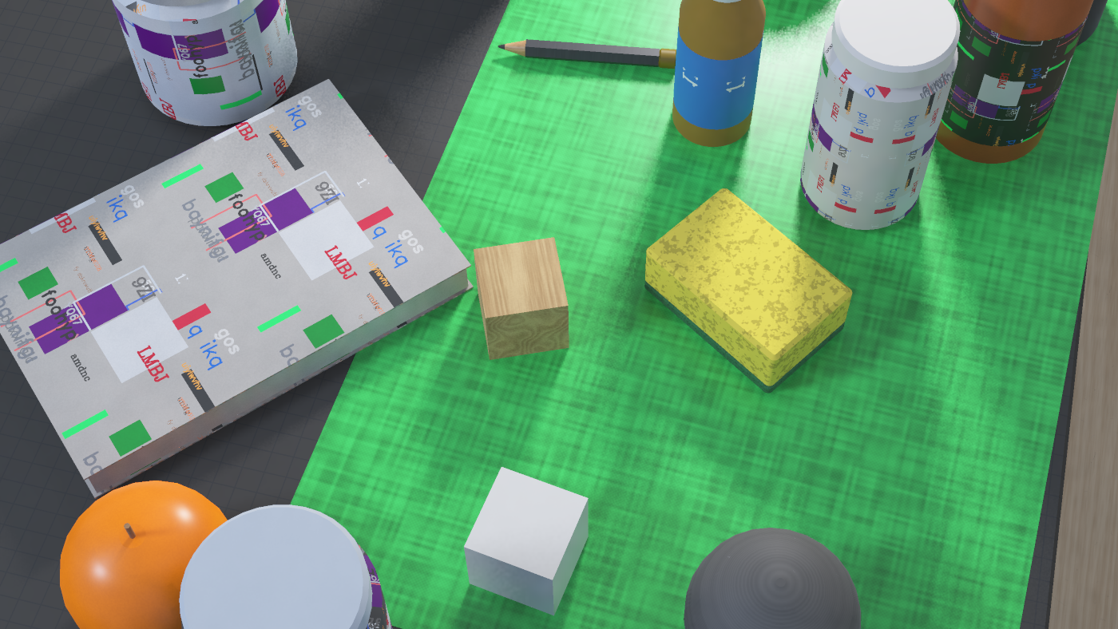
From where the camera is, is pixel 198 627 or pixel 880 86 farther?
pixel 880 86

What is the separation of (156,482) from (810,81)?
0.41m

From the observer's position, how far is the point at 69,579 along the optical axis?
2.290ft

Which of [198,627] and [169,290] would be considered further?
[169,290]

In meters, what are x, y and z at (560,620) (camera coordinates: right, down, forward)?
(0.001, 0.136, 0.746)

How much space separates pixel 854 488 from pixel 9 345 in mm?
405

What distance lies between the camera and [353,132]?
0.86m

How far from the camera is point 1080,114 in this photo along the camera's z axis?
88.9cm

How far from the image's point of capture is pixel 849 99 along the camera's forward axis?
2.521 feet

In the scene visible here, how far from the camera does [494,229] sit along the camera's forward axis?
2.808 feet

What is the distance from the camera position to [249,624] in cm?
60.8

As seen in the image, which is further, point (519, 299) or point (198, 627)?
point (519, 299)

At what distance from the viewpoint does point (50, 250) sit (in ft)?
2.72

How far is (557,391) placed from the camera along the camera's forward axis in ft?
2.65

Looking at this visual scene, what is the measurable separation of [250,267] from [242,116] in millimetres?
104

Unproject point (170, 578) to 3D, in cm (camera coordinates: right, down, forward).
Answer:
(-16.0, 10.9, 69.0)

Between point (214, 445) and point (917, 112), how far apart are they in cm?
36.3
